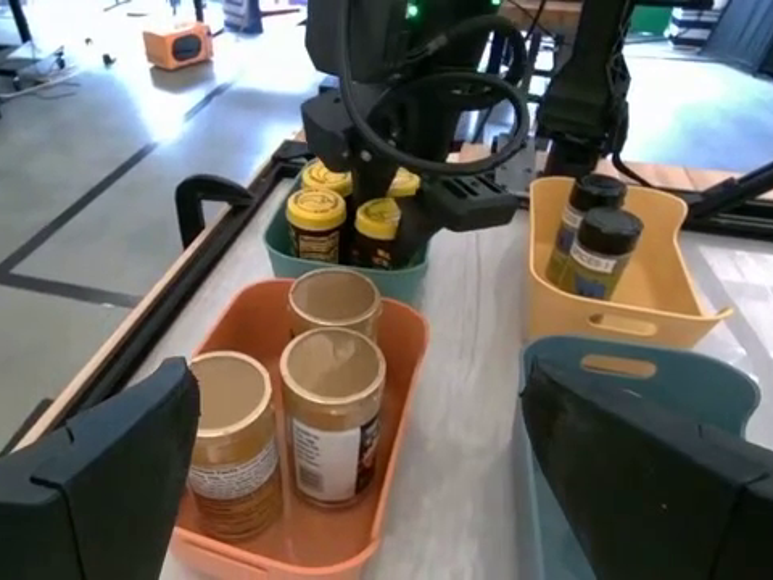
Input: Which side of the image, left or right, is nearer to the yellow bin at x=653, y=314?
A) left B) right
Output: B
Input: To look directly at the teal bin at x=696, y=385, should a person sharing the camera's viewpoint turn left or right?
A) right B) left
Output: A
